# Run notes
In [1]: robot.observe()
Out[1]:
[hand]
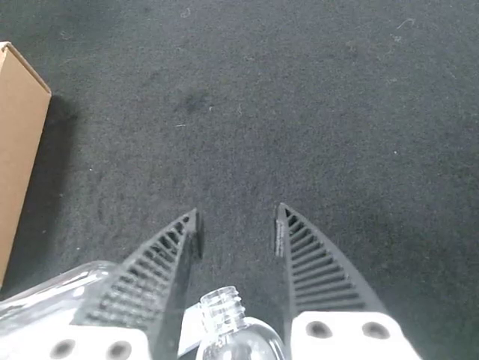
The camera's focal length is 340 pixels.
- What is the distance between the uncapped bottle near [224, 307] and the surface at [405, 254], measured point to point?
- 0.101m
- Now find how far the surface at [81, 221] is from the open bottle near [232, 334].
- 0.124m
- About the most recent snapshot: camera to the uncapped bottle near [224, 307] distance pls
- 0.160m
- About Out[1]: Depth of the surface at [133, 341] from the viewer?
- 0.075m
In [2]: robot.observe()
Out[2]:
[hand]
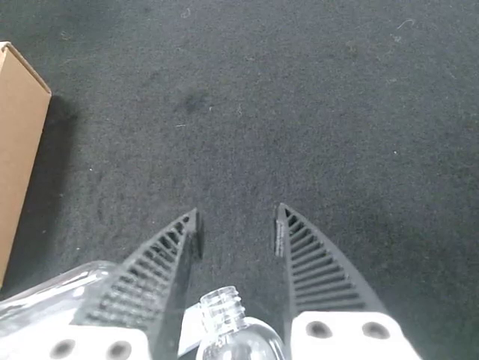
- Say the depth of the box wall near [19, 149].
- 0.225m
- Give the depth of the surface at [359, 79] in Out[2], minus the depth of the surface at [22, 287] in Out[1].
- 0.039m
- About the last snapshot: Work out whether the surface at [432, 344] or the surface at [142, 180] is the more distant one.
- the surface at [142, 180]
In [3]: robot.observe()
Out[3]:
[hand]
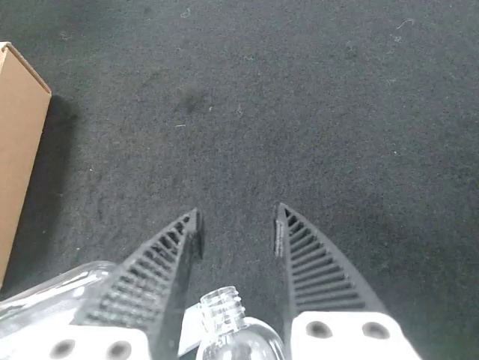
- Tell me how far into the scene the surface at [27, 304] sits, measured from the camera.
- 0.179m
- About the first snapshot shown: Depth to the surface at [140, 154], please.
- 0.235m
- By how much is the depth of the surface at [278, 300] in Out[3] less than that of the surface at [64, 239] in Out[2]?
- 0.032m
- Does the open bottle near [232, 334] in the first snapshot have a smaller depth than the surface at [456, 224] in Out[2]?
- yes
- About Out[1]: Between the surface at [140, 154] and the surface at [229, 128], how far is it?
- 0.064m
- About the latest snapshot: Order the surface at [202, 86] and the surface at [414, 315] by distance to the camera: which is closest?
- the surface at [414, 315]
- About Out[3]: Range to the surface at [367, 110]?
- 0.228m
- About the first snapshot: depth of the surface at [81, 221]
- 0.217m
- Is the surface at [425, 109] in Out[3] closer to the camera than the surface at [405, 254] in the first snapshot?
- no
